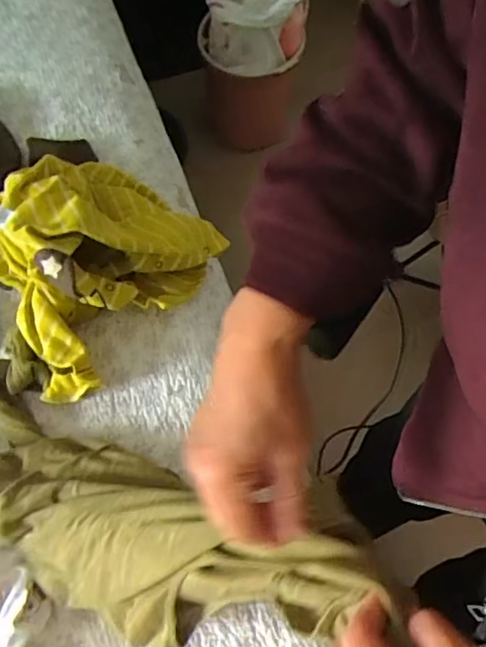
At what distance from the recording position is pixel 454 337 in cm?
25.6

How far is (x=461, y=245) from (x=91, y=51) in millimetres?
902

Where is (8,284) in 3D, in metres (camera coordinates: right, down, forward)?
(-0.284, -0.048, 0.699)

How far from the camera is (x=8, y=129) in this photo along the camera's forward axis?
868 mm

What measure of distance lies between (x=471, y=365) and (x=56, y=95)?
0.86 metres

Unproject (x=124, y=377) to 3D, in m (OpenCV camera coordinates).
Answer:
(-0.141, 0.065, 0.681)

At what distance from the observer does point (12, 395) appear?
0.65 m

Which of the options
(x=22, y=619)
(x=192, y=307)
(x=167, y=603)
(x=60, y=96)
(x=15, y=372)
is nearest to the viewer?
(x=167, y=603)

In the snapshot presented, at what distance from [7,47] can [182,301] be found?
23.36 inches

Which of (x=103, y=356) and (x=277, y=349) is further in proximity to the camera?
(x=103, y=356)

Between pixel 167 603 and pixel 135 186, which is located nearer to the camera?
pixel 167 603

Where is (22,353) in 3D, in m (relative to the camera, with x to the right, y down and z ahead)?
(-0.253, 0.034, 0.657)

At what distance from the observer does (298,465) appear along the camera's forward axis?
332 millimetres

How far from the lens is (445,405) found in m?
0.39

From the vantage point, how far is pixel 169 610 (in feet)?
1.61

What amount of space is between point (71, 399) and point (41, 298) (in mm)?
119

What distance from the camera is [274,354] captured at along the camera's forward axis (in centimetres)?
32.5

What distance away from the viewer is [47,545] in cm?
54.8

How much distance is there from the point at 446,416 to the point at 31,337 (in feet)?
1.52

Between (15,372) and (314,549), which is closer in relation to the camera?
(314,549)

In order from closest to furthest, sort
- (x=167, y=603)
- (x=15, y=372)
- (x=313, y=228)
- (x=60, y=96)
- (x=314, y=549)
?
(x=313, y=228), (x=314, y=549), (x=167, y=603), (x=15, y=372), (x=60, y=96)

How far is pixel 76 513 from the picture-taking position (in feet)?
1.79

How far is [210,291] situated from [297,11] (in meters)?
0.94
